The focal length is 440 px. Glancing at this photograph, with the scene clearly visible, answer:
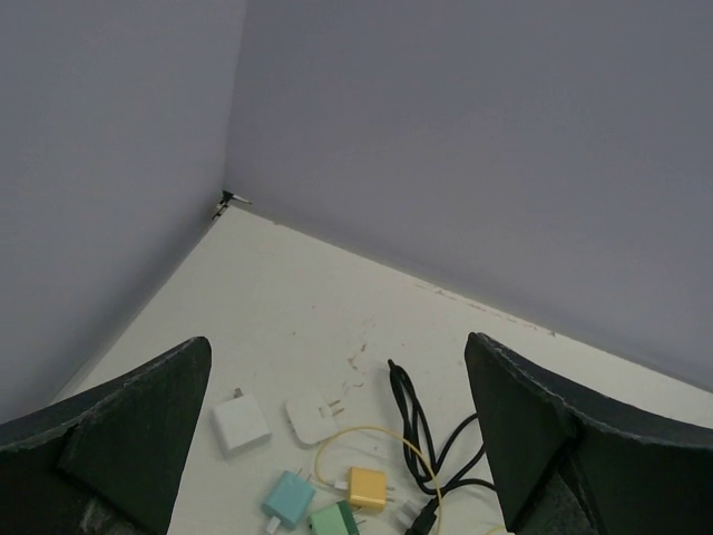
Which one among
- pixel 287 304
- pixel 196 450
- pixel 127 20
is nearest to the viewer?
pixel 127 20

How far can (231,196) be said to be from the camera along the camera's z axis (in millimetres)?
842

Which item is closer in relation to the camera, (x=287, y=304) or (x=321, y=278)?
(x=287, y=304)

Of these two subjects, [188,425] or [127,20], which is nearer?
[188,425]

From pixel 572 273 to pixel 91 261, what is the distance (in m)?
0.751

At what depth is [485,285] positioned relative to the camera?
2.779ft

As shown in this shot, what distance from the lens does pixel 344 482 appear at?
51.0 cm

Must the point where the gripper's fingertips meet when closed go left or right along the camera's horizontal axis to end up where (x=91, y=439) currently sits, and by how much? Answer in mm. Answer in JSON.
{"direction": "left", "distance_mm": 43}

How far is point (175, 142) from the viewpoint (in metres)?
0.583

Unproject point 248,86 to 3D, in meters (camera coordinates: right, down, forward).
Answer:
(-0.185, -0.299, 0.698)

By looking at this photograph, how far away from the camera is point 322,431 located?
53.3cm

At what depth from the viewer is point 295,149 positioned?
0.751 metres

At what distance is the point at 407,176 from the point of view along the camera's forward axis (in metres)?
0.737

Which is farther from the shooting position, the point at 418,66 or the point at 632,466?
the point at 418,66

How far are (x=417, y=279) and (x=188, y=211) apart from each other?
1.372ft

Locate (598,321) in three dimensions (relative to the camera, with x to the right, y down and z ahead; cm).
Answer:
(46.0, 9.9, 84.3)

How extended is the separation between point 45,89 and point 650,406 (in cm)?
95.4

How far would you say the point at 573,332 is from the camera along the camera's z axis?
2.818ft

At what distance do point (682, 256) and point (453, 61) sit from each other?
50.4cm

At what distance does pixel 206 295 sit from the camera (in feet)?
2.107

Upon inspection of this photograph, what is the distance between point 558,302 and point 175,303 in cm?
68.1

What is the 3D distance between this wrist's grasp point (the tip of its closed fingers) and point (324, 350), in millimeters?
500

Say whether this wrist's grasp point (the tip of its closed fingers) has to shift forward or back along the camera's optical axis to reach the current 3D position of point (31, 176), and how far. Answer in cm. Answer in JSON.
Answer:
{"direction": "forward", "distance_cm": 21.6}

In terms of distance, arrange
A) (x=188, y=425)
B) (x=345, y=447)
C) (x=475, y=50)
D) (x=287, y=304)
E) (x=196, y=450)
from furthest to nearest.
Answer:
(x=287, y=304), (x=475, y=50), (x=345, y=447), (x=196, y=450), (x=188, y=425)

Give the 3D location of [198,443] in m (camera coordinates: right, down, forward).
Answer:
(-0.189, 0.197, 0.493)

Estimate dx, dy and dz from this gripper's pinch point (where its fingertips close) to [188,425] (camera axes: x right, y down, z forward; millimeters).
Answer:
(-43, 21, -21)

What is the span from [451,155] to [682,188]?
13.81 inches
